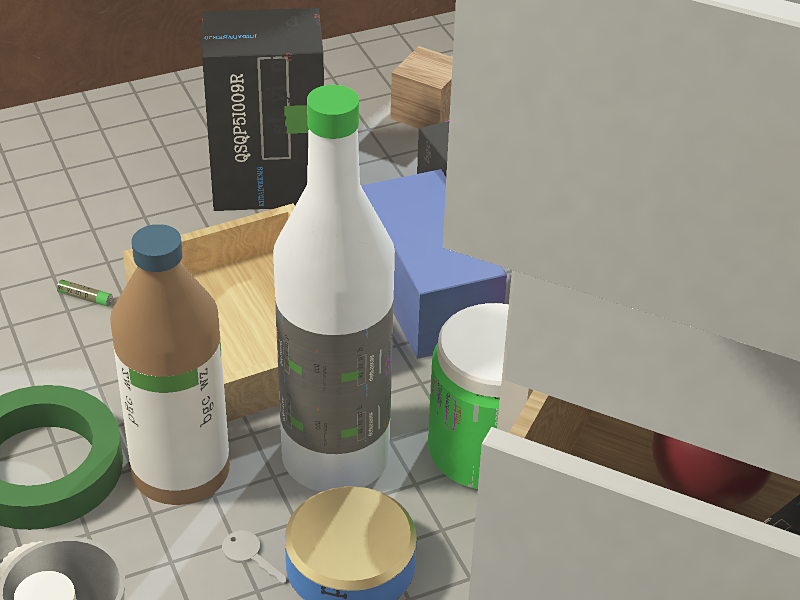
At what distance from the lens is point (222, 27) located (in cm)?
122.2

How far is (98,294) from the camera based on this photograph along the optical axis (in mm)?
1200

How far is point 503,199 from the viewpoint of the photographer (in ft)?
1.77

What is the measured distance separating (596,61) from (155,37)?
0.98m

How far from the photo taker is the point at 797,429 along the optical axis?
0.66 m

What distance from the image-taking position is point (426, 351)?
1166 millimetres

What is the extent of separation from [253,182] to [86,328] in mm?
191

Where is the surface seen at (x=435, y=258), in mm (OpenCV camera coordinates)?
(26, -31, 1154)

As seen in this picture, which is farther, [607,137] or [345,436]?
[345,436]

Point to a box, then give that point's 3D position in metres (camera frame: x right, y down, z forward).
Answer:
[259,103], at (-0.111, -0.155, 1.225)

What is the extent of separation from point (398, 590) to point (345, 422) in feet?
0.38

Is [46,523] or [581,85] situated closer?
[581,85]

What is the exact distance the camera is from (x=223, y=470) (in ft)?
3.50

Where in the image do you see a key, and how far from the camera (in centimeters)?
[248, 552], 102.6 centimeters

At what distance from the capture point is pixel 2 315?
3.919ft

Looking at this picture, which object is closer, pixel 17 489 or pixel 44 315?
pixel 17 489

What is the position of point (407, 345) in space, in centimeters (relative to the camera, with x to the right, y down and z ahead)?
(0.6, 3.5, 118.0)

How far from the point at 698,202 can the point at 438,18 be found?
1050 mm

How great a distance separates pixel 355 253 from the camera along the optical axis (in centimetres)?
94.0
